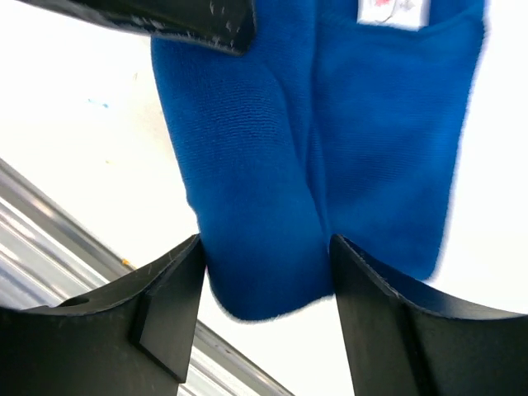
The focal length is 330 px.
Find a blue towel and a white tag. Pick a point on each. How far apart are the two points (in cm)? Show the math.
Blue towel: pixel (314, 136), depth ≈ 15.6 cm
White tag: pixel (404, 14), depth ≈ 13.1 cm
Gap across the image ≈ 5.6 cm
Depth gap = 15.6 − 13.1 = 2.5 cm
Straight-line distance = √(gap across the image² + depth gap²) = √(5.6² + 2.5²) = 6.1 cm
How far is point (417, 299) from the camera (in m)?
0.08
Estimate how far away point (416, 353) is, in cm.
6.2
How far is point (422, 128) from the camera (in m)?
0.15
